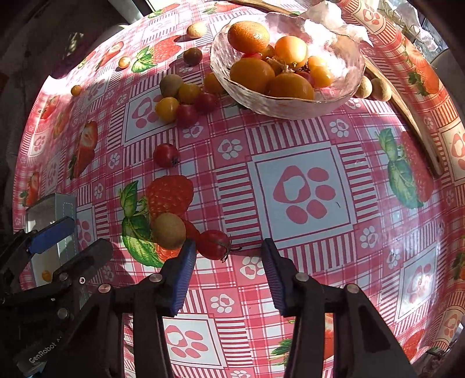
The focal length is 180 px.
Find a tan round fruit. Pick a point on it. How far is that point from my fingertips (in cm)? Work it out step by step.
Where the fingertips would meet: at (229, 247), depth: about 12.9 cm
Tan round fruit: at (168, 228), depth: about 12.2 cm
Forward = object depth - fingertip depth = 12.2 - 12.9 = -0.7 cm
Right of the fingertips: about -4.3 cm
Down from the fingertips: about -1.5 cm
Straight-line distance = sqrt(forward^2 + right^2 + down^2) = sqrt((-0.7)^2 + (-4.3)^2 + (-1.5)^2) = 4.6 cm
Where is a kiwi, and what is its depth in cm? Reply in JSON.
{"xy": [170, 84], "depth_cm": 14.2}
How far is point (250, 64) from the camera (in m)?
0.11
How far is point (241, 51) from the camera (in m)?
0.12
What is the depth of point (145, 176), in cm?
15.7
